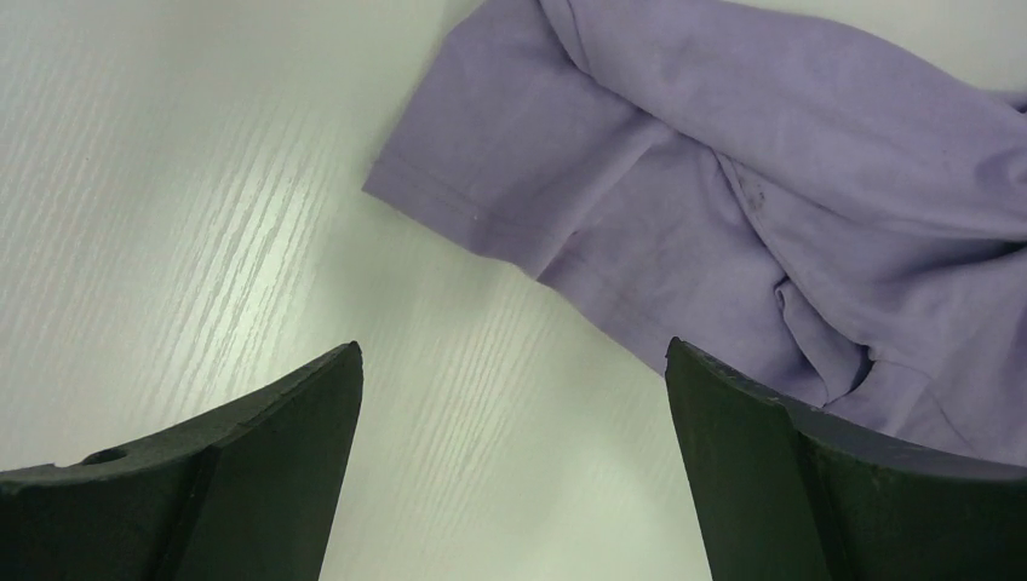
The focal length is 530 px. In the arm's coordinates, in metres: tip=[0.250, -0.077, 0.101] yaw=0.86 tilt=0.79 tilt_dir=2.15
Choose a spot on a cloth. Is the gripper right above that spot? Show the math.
Cloth: pixel (733, 172)
Spot straight below the gripper: (461, 307)
Error right in the image: about 0.138 m
Error up in the image: about 0.062 m
Image right, in the arm's axes = (cos(yaw), sin(yaw)) = (cos(0.86), sin(0.86)) = (0.652, 0.758)
Image up, in the arm's axes = (-sin(yaw), cos(yaw)) = (-0.758, 0.652)
Move = error right * image right + error up * image up = 0.138 * (0.652, 0.758) + 0.062 * (-0.758, 0.652) = (0.043, 0.145) m
Target = tip + move = (0.250, -0.077) + (0.043, 0.145) = (0.293, 0.068) m
Distance to move = sqrt(0.043^2 + 0.145^2) = 0.151 m
Lined up (within 0.02 m)? 0.151 >= 0.02, so no
